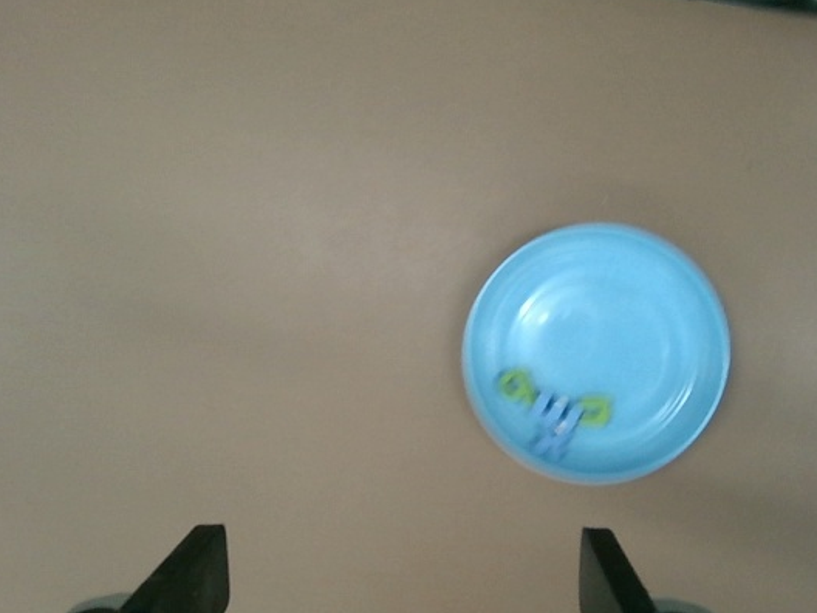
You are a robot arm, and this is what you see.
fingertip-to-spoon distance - spoon not found
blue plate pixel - (596, 352)
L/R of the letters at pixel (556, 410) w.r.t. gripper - right
